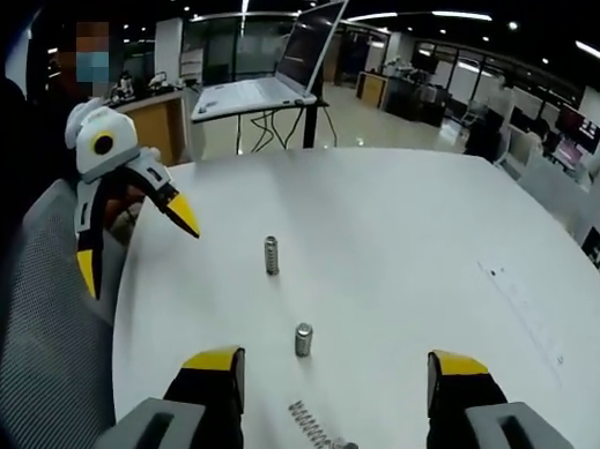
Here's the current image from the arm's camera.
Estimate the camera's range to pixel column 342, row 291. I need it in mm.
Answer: 294 millimeters
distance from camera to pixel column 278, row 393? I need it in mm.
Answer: 195 millimeters
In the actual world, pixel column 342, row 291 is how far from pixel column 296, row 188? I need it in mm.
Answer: 239 millimeters
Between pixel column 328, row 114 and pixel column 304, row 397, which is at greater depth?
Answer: pixel column 328, row 114
